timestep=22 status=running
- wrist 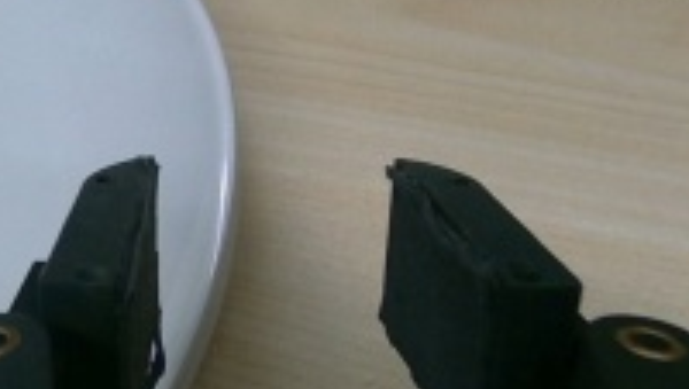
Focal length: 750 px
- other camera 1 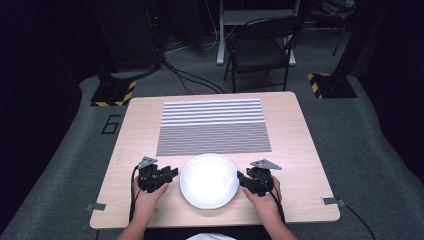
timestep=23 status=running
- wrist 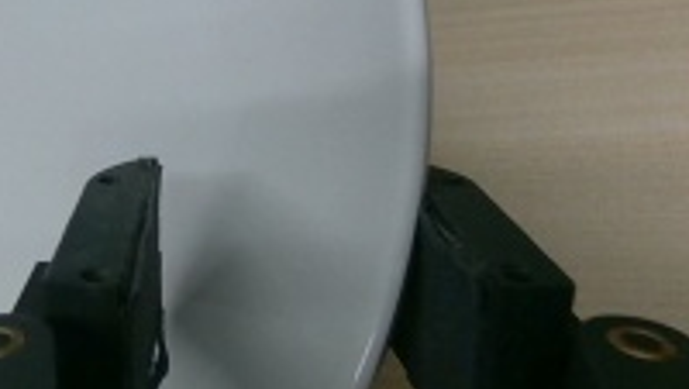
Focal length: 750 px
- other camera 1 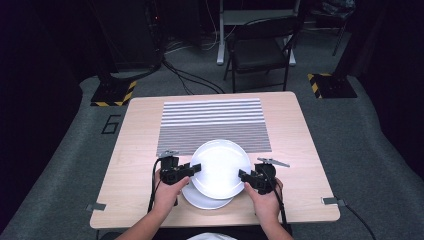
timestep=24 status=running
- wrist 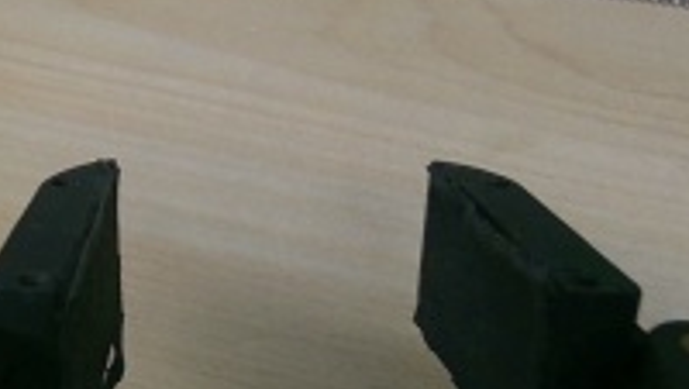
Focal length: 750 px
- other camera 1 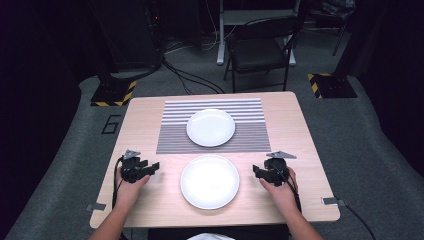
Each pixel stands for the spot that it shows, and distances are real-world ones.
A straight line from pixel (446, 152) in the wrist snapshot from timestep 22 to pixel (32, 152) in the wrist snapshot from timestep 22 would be 10 centimeters long.
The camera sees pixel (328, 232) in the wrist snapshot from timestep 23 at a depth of 9 centimeters.
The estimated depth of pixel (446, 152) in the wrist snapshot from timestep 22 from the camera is 17 centimeters.
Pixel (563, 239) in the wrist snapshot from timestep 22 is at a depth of 15 centimeters.
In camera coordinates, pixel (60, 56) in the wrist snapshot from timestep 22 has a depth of 18 centimeters.
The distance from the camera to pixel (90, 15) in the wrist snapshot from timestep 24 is 16 centimeters.
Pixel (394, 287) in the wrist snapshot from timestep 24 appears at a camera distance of 13 centimeters.
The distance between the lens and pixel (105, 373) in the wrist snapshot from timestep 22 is 7 centimeters.
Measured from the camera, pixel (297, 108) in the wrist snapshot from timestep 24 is 15 centimeters away.
